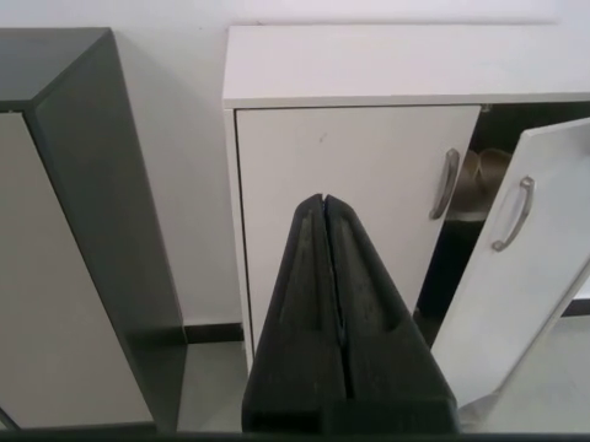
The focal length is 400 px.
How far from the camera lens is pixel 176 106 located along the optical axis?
24.34 inches

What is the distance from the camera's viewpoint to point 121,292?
0.54 metres

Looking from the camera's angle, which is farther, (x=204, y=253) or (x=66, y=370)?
(x=204, y=253)

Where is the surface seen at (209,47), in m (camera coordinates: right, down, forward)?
(-0.119, -0.242, 0.569)

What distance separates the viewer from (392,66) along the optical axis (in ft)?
1.40

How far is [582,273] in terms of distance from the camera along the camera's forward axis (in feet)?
1.80

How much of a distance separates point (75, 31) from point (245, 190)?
0.33 metres

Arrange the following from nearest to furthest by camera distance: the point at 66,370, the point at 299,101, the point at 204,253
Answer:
1. the point at 299,101
2. the point at 66,370
3. the point at 204,253

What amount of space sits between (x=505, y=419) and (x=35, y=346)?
2.951ft

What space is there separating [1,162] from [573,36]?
0.69m

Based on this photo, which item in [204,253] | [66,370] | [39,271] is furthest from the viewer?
[204,253]

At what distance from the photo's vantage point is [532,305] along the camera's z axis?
576mm

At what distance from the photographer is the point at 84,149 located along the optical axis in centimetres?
43.5

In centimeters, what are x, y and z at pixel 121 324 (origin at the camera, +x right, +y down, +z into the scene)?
(-23.0, 13.7, 53.3)

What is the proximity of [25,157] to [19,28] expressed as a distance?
28.0 cm

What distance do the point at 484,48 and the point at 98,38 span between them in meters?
0.47

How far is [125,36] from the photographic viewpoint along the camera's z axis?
0.55 metres

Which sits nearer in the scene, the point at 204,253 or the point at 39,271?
the point at 39,271

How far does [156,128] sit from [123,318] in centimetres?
29.3

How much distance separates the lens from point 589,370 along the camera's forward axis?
952mm

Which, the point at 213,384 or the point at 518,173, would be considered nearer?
the point at 518,173

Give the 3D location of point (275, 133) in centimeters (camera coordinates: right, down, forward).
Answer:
(-1.8, -7.9, 37.0)

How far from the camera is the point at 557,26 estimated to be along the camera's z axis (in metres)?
0.60
